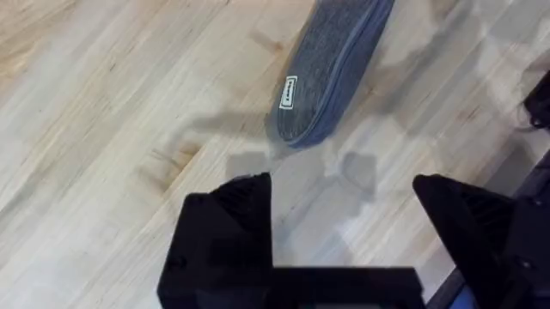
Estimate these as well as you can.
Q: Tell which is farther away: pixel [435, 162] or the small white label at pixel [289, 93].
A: It's pixel [435, 162].
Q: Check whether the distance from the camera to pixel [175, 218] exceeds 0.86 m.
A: No.
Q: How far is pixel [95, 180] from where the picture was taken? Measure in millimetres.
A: Its depth is about 385 mm.
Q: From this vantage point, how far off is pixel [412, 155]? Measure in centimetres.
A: Maybe 41 cm.
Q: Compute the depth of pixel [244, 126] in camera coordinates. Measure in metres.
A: I'd estimate 0.39 m.
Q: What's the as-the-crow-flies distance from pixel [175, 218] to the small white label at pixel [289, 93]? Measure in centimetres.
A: ~21 cm
